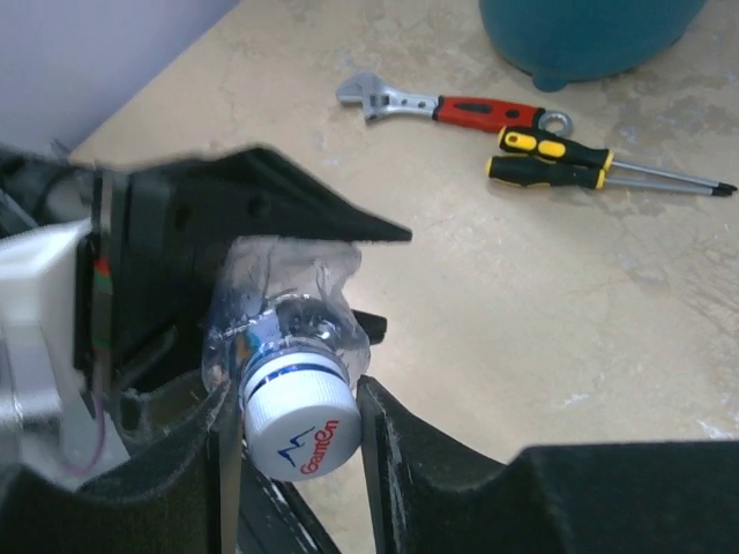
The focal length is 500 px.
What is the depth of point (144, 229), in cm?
14.3
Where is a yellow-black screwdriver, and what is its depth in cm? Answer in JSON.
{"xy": [531, 141], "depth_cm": 48.0}
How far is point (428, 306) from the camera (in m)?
0.481
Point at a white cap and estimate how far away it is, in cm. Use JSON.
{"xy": [300, 403], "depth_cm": 12.4}
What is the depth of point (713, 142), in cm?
46.6
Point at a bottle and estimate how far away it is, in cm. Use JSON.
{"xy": [286, 345], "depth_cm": 14.1}
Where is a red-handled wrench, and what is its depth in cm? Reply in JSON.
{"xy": [487, 114], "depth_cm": 52.5}
